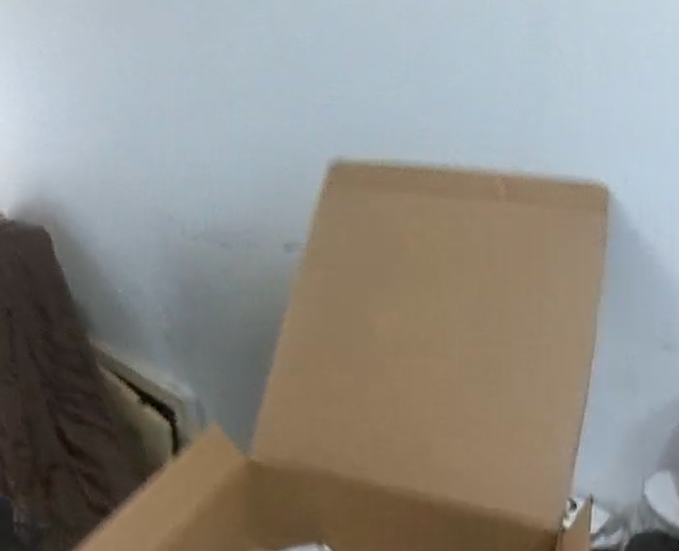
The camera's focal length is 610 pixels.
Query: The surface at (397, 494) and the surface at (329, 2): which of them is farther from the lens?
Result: surface at (329, 2)
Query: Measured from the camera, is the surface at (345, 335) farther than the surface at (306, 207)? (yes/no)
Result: No.
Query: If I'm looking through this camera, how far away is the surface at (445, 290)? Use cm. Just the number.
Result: 43.1
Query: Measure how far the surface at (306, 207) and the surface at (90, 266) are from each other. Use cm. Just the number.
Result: 61.7
